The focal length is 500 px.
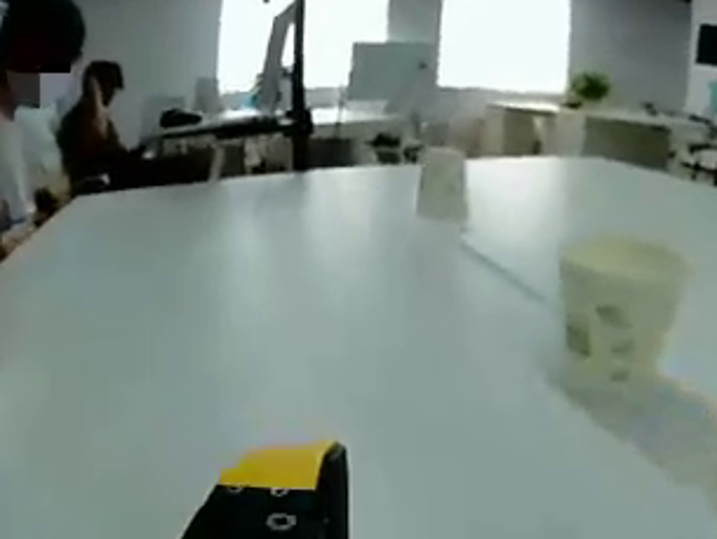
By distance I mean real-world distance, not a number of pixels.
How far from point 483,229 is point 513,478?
0.40 meters

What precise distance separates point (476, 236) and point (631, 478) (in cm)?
38.9

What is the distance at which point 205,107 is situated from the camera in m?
3.09

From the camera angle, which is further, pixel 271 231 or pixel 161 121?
pixel 161 121

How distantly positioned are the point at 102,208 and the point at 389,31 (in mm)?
4814

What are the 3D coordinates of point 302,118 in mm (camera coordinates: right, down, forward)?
(-142, -337, 1112)

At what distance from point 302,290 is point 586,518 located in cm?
30.6

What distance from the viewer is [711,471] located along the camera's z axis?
0.17 meters

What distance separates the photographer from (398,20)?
16.081 ft

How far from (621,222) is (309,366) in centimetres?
47.1

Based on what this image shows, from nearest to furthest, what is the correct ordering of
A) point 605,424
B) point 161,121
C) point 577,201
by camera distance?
point 605,424
point 577,201
point 161,121

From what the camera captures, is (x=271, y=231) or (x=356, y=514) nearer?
(x=356, y=514)

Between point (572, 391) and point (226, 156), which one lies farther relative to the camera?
point (226, 156)

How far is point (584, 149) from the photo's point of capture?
11.706ft

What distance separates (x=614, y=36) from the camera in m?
5.31

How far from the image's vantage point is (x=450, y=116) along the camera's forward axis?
5.34 m

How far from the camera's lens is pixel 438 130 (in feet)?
17.54

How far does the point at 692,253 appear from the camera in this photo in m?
0.45

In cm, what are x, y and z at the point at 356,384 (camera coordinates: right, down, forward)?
(-0.4, 6.8, 29.3)

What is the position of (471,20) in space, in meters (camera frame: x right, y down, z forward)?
(1.138, -2.823, 5.043)

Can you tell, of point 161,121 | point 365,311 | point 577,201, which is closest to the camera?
point 365,311

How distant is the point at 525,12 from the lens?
510.3 centimetres

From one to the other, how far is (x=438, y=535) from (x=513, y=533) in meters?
0.03
